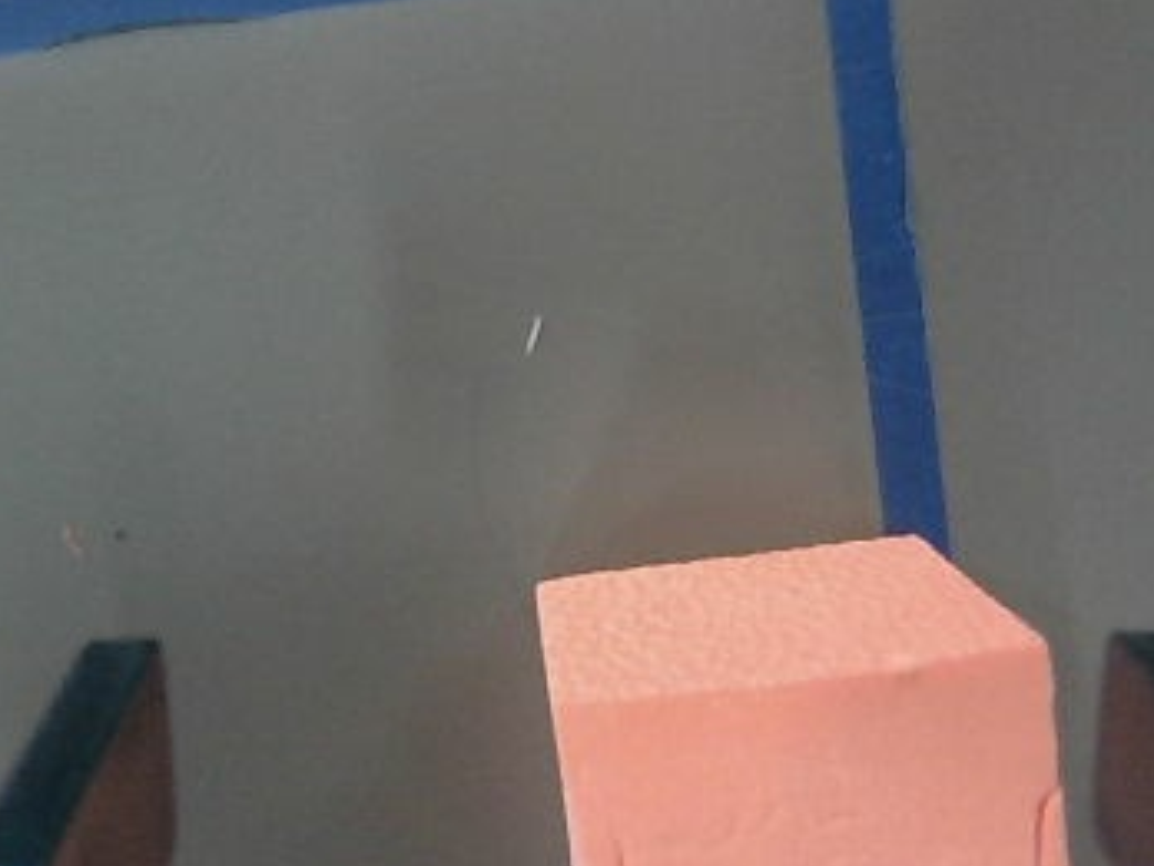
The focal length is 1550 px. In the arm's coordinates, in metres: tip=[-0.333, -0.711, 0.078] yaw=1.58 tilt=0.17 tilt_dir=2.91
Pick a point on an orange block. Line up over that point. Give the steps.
Orange block: at (804, 738)
Going straight down, the gripper lands at: (584, 533)
Error right in the picture ≈ 0.022 m
Error up in the picture ≈ -0.012 m
Picture right, in the arm's axes = (cos(yaw), sin(yaw)) = (cos(1.58), sin(1.58)) = (-0.009, 1.000)
Picture up, in the arm's axes = (-sin(yaw), cos(yaw)) = (-1.000, -0.009)
Move = error right × picture right + error up × picture up = 0.022 × (-0.009, 1.000) + (-0.012) × (-1.000, -0.009) = (0.012, 0.022) m
Target = tip + move = (-0.333, -0.711) + (0.012, 0.022) = (-0.321, -0.689) m
Distance to move = √(0.012² + 0.022²) = 0.025 m
Lined up before the move (within 0.02 m)? 0.025 ≥ 0.02, so no
